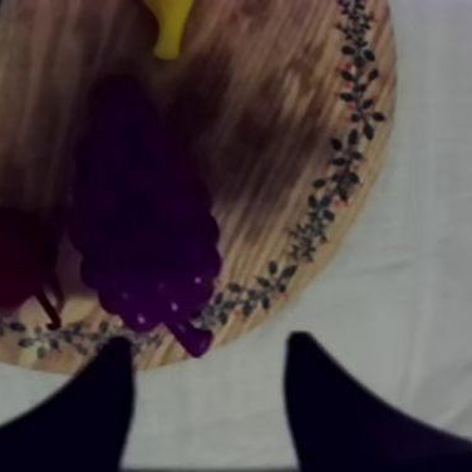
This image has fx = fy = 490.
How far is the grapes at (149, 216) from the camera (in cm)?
20.7
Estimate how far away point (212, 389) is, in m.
0.286
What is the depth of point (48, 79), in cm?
20.5
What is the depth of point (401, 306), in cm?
29.9
